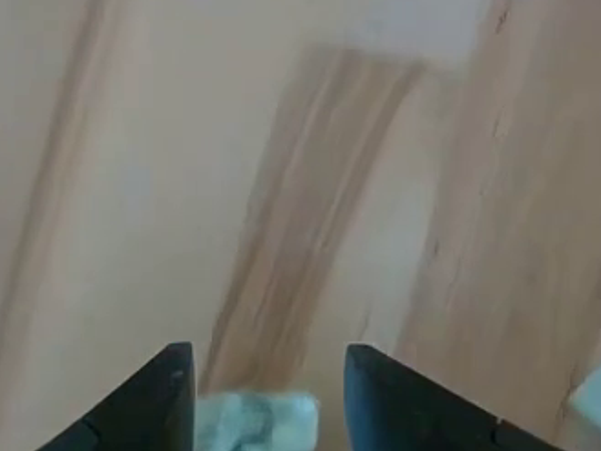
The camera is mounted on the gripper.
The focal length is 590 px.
**depth from camera for the spot at 86,430
Use cm. Format: JSON**
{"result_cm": 6.7}

**What's the depth to the spot at 528,104? Use cm. Format: JSON**
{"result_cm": 15.2}

**From where the camera stands, is the spot at 393,62 or the crumpled sachet seen at 249,450 closer? Format: JSON**
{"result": "crumpled sachet seen at 249,450"}

**What distance separates the spot at 13,50 from the camera? Use cm. Format: JSON**
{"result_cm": 15.3}

**Less than 7 centimetres from the camera: is that where the spot at 364,419 is? Format: JSON**
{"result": false}

